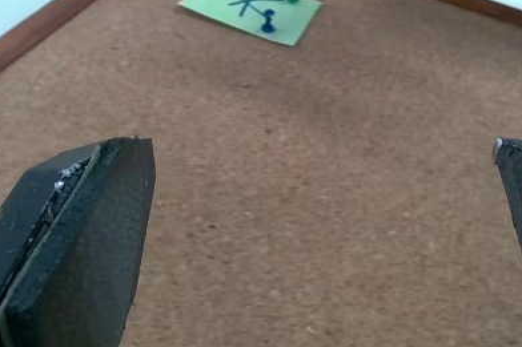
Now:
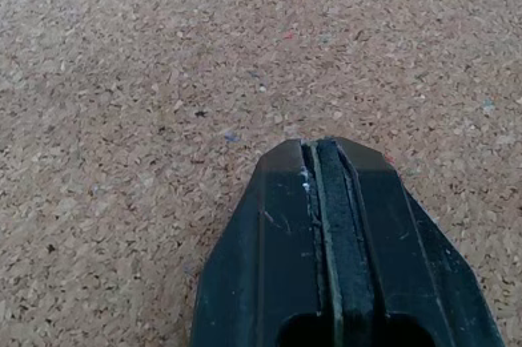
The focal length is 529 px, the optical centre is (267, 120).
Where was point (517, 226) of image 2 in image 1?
[377, 305]
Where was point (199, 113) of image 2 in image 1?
[211, 226]
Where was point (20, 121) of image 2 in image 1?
hidden
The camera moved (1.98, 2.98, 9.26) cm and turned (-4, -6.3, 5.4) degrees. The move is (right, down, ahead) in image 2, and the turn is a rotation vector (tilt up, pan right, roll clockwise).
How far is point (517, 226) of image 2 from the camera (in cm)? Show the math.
Match in image 1: (377, 305)
Lens distortion: small
Corrected for the turn = (377, 305) rotated by (4, 6.3, -5.4) degrees = (452, 256)
Disparity in x = 452 - 517 = -65 px
Pixels from centre = 452 - 267 = 185 px
Depth = (focal length * move right - pixels from centre * move ahead) / disparity = (529 * 1.98 - 185 * 9.26) / (-65) = (1047.42 - 1713.1) / (-65) = -665.68 / (-65) = 10.2 cm
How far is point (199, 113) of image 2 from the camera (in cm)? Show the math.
Match in image 1: (211, 226)
Lens distortion: small
Corrected for the turn = (211, 226) rotated by (4, 6.3, -5.4) degrees = (278, 190)
Disparity in x = 278 - 199 = 79 px
Pixels from centre = 278 - 267 = 11 px
Depth = (focal length * move right - pixels from centre * move ahead) / disparity = (529 * 1.98 - 11 * 9.26) / 79 = (1047.42 - 101.86) / 79 = 945.56 / 79 = 12.0 cm
